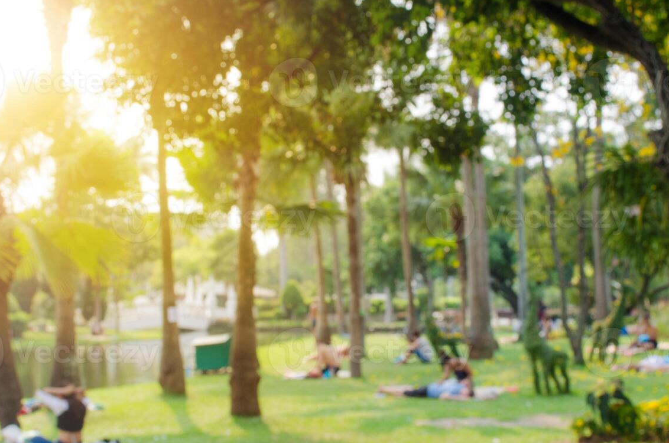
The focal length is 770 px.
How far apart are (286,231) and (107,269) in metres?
10.1

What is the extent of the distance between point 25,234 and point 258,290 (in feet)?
158

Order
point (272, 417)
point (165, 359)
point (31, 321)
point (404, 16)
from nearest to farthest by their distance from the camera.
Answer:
point (404, 16), point (272, 417), point (165, 359), point (31, 321)

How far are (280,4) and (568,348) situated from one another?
66.0 feet

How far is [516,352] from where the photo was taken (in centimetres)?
2660

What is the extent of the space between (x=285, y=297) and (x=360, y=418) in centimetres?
3516

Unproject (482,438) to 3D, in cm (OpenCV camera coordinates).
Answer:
(210, 308, 1086)

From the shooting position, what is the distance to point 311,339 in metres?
40.5

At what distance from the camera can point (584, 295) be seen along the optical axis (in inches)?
781

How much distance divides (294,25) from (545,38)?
13.8 feet

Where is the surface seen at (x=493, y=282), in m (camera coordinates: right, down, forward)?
(10.54, 4.05, 50.87)

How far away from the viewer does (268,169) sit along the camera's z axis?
22.6 meters

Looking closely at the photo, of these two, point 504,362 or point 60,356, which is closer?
point 60,356

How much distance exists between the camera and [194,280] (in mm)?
71760

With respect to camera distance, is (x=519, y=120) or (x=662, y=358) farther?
(x=662, y=358)

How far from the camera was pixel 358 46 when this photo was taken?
10845 mm

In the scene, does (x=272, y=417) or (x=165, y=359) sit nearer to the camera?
(x=272, y=417)

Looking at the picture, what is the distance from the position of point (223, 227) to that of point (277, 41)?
3562 centimetres

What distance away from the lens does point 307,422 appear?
13.1 m

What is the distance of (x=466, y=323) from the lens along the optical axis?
1175 inches

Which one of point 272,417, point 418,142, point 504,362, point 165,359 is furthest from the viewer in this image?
point 504,362

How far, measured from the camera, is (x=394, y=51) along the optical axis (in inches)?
364

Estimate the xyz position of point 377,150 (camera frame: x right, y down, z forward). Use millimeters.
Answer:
(1496, -2449, 26563)
